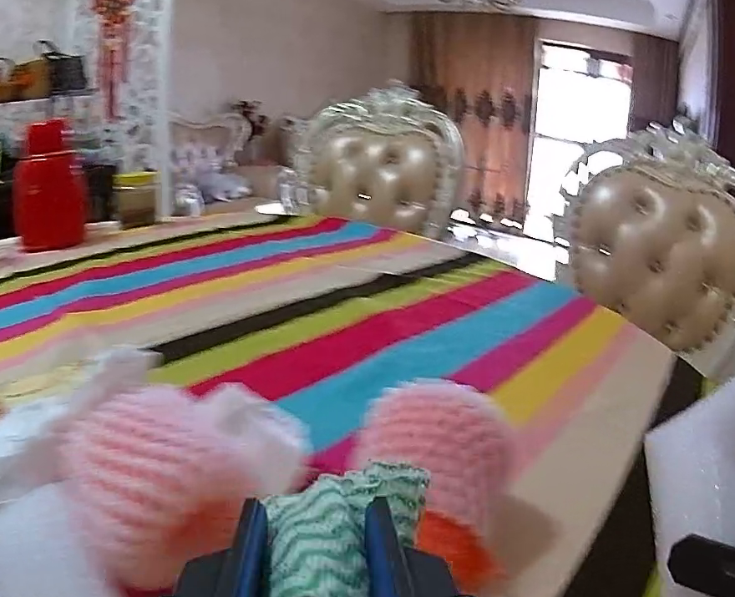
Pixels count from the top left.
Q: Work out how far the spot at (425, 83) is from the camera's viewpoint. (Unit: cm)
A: 570.4cm
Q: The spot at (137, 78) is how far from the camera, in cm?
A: 245.6cm
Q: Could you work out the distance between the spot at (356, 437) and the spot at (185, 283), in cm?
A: 40.2cm
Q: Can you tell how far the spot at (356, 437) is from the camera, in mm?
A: 350mm
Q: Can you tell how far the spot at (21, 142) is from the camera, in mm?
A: 2279mm
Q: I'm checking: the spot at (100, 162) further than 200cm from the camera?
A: Yep
